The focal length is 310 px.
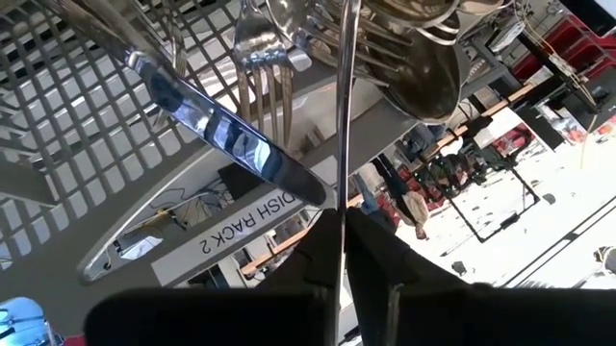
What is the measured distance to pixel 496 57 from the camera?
10.202ft

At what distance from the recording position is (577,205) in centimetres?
323.9

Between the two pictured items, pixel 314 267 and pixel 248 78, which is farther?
pixel 248 78

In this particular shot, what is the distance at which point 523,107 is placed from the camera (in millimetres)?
3203

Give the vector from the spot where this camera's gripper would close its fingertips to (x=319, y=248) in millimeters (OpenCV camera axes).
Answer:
(-8, -1, -36)

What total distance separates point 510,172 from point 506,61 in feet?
4.025

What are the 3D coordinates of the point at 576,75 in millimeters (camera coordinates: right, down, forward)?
(2538, -916, 2924)

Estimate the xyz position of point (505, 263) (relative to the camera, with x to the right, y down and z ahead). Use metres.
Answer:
(2.099, 0.981, 3.287)

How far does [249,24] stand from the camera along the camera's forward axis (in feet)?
0.502

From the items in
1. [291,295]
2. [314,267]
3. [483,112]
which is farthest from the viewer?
[483,112]

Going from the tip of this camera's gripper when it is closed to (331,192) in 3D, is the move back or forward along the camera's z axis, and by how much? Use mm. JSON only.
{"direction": "forward", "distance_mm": 41}

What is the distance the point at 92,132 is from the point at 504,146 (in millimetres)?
3891

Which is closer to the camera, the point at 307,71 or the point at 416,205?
the point at 307,71

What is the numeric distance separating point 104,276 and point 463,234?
12.653ft

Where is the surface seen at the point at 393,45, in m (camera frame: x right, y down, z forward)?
(0.039, -0.059, 0.145)

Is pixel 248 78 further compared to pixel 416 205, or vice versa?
pixel 416 205

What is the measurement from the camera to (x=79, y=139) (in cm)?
16.8

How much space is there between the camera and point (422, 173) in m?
3.391

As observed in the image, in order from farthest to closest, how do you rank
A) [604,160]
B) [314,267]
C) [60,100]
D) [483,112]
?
1. [604,160]
2. [483,112]
3. [60,100]
4. [314,267]

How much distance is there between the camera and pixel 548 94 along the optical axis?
3034mm

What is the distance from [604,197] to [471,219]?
1.312 m

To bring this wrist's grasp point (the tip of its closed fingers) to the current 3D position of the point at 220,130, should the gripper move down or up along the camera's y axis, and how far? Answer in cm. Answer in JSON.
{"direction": "up", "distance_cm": 3.8}

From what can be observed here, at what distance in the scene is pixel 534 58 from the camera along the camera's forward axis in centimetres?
326.5

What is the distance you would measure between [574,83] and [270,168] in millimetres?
3845

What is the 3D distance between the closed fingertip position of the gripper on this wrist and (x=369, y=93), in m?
0.075

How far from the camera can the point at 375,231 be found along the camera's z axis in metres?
0.084

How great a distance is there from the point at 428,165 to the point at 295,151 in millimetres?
3281
